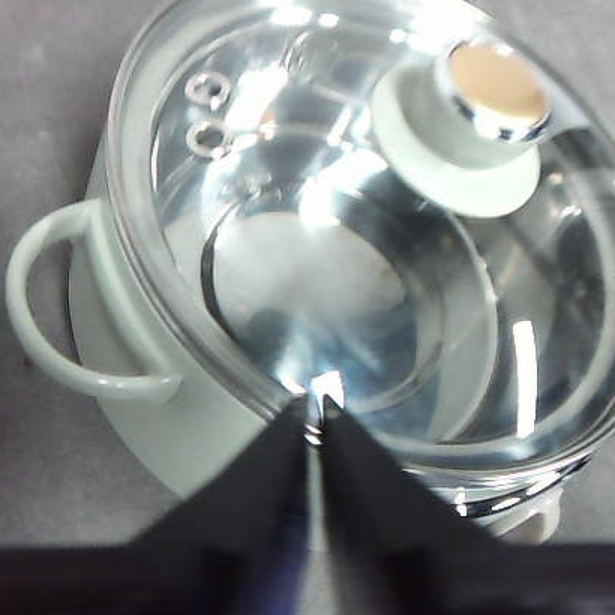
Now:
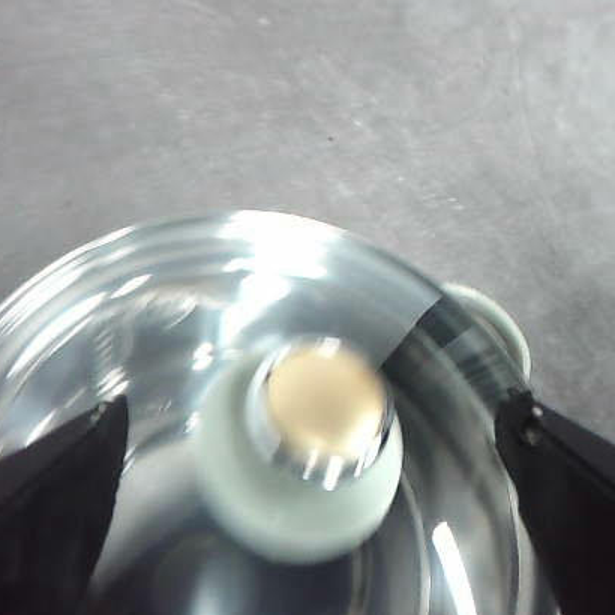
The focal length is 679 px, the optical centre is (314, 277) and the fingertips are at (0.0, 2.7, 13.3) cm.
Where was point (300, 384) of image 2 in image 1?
[477, 67]
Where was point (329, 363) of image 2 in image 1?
[502, 61]
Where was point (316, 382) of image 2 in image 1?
[490, 70]
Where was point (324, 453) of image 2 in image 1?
[491, 118]
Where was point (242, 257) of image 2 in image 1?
[403, 30]
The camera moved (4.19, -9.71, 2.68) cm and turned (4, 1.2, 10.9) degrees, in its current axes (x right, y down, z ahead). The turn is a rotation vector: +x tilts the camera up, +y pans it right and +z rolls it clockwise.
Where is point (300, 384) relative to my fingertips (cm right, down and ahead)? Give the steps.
Match in image 1: (477, 67)
Lens distortion: small
With the camera's turn undone = (477, 67) rotated by (-4, -1.2, -10.9) degrees = (422, 94)
Shift in y = 94 - 384 = -290 px
Pixels from centre = 94 - 277 = -183 px
Depth = (focal length * move down - pixels from centre * move ahead) / shift = (679 * (-9.71) - (-183) * 2.68) / (-290) = (-6593.09 - (-490.44)) / (-290) = -6102.65 / (-290) = 21.0 cm
Right of the camera = (x - centre x) * depth / focal length = (300 - 314) * 21.0 / 679 = -0.4 cm
Down from the camera = (y - centre y) * depth / focal length = (384 - 277) * 21.0 / 679 = 3.3 cm
From the fingertips = (right, down, depth) - fingertips = (-0.4, 3.3, 21.0) - (0.0, 2.7, 13.3) = (-0.4, 0.6, 7.7) cm
Is that point where the fingertips would close? no
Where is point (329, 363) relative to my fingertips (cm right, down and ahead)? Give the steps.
Match in image 1: (502, 61)
Lens distortion: small
With the camera's turn undone = (502, 61) rotated by (-4, -1.2, -10.9) degrees = (445, 84)
Shift in y = 84 - 363 = -279 px
Pixels from centre = 84 - 277 = -193 px
Depth = (focal length * move down - pixels from centre * move ahead) / shift = (679 * (-9.71) - (-193) * 2.68) / (-279) = (-6593.09 - (-517.24)) / (-279) = -6075.85 / (-279) = 21.8 cm
Right of the camera = (x - centre x) * depth / focal length = (329 - 314) * 21.8 / 679 = 0.5 cm
Down from the camera = (y - centre y) * depth / focal length = (363 - 277) * 21.8 / 679 = 2.8 cm
From the fingertips = (right, down, depth) - fingertips = (0.5, 2.8, 21.8) - (0.0, 2.7, 13.3) = (0.5, 0.1, 8.5) cm
Is that point where the fingertips would close? no
